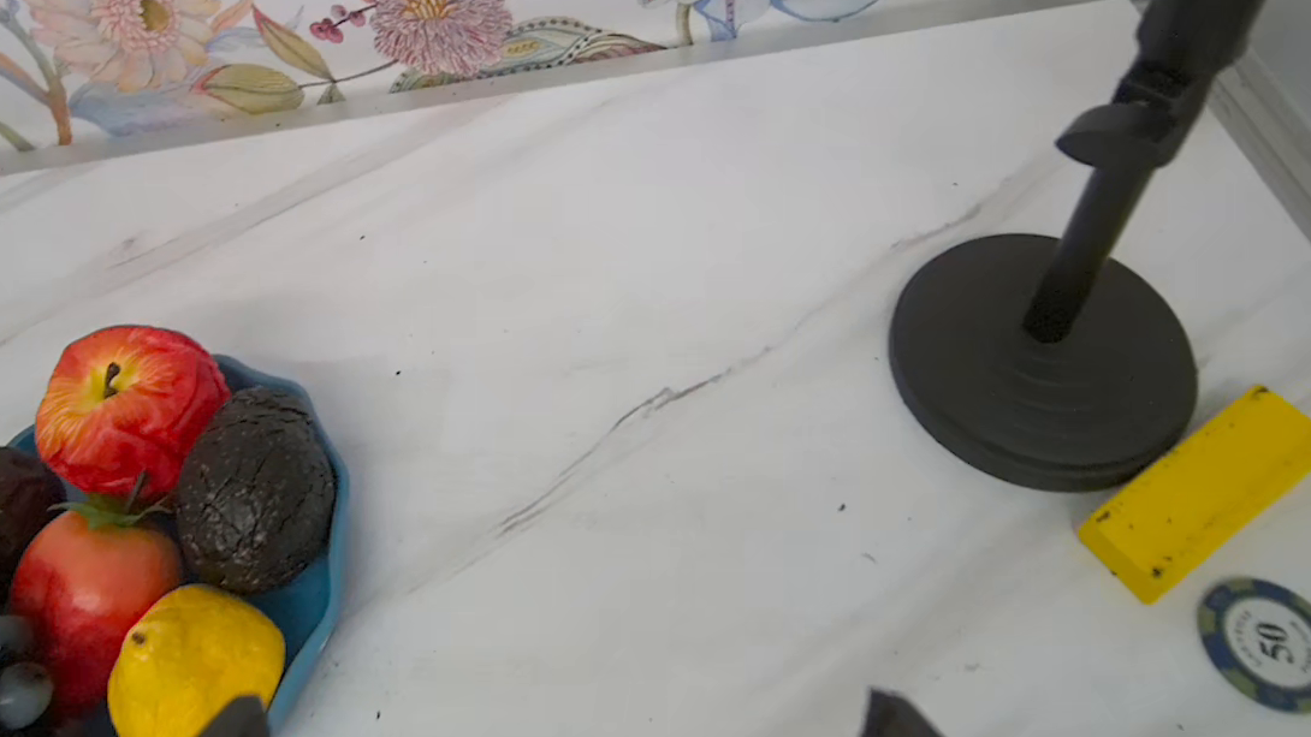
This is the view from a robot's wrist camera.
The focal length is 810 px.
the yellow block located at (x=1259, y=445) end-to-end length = 9 centimetres.
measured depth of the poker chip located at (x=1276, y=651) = 27 centimetres.
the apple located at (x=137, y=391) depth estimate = 32 centimetres.
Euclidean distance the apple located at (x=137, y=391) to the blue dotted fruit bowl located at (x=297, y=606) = 10 centimetres.
